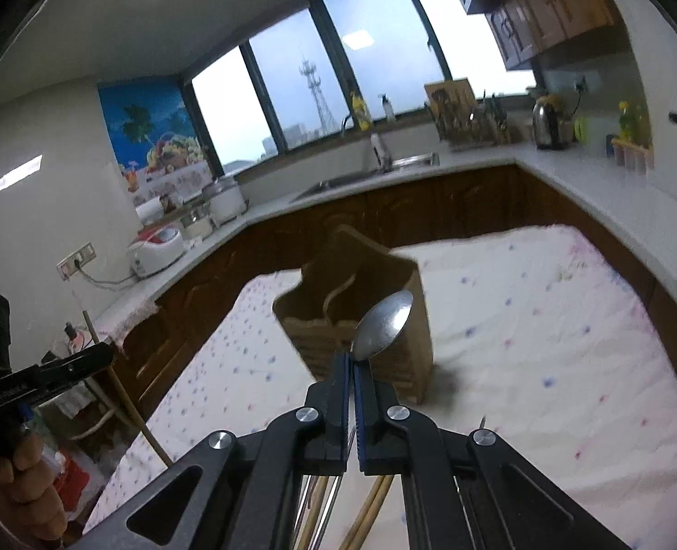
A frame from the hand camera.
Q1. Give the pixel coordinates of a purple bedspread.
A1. no purple bedspread visible

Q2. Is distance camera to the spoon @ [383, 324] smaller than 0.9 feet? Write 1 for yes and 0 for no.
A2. 1

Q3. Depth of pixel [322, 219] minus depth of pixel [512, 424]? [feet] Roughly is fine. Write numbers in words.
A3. four feet

